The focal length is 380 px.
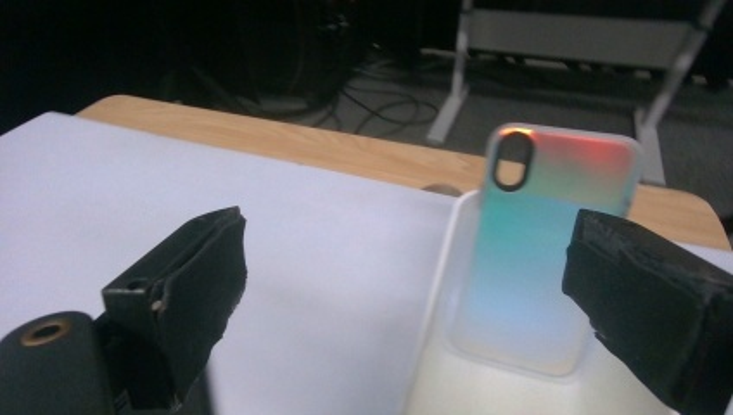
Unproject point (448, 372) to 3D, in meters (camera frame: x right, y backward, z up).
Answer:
(0.052, -0.236, -0.105)

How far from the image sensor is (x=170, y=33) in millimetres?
1339

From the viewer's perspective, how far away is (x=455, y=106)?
161.9 centimetres

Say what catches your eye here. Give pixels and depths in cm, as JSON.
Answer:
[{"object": "tray", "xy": [436, 346], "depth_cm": 24.7}, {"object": "case", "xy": [547, 251], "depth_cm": 21.3}]

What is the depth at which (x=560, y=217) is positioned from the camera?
203mm

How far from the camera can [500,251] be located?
22.1 centimetres

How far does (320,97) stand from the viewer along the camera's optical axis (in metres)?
1.706

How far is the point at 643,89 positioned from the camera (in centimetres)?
171.0

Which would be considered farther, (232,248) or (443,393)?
(443,393)

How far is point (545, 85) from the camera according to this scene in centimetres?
178.0

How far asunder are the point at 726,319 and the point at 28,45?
142.9 cm

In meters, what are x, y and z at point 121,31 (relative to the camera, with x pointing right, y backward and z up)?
(-0.823, -1.260, 0.590)

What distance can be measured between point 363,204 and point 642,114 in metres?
1.644

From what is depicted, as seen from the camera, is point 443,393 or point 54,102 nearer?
point 443,393

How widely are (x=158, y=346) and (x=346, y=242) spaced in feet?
0.854

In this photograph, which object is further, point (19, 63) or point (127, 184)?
point (19, 63)

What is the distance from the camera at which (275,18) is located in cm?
135.7

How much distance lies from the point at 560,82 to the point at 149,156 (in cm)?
189.1
